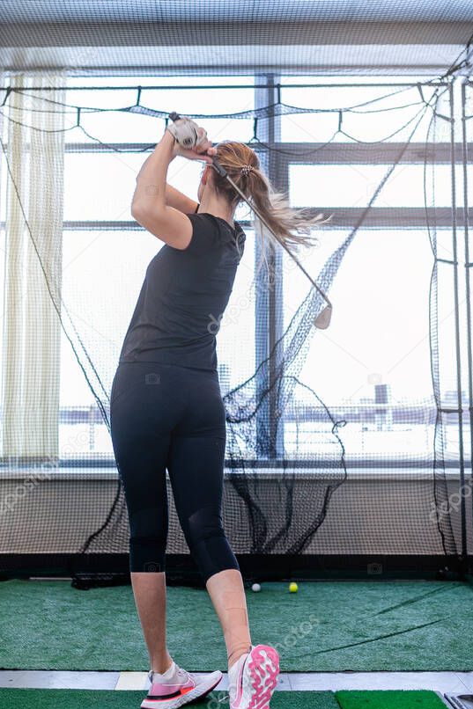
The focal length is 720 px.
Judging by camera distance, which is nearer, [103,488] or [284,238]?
[284,238]

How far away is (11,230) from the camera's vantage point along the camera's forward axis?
3.83 metres

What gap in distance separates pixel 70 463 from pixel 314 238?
2.17 m

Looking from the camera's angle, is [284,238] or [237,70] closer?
[284,238]

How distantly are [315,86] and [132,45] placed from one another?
1.13 m

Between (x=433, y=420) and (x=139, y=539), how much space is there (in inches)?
92.2

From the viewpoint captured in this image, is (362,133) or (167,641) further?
(362,133)

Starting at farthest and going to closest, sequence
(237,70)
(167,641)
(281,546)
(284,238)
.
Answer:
(237,70)
(281,546)
(167,641)
(284,238)

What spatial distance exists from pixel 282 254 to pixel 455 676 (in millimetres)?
2104

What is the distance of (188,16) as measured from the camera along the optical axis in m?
3.88

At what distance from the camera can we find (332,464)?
135 inches

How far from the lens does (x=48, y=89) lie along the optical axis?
335 centimetres

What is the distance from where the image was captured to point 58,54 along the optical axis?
12.7ft

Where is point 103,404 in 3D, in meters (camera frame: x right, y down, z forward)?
(-0.61, 0.23, 3.29)

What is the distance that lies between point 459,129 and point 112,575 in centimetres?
282

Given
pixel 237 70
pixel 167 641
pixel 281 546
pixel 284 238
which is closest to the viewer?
pixel 284 238

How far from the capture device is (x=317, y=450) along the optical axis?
3.43m

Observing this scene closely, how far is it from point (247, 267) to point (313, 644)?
6.10 feet

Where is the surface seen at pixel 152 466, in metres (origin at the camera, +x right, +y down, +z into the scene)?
(-0.20, 0.27, 1.72)

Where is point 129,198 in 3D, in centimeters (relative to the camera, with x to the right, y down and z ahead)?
(-53, -77, 352)

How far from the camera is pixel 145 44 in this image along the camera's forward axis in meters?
3.92

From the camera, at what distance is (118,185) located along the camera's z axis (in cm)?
357

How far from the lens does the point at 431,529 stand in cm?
368
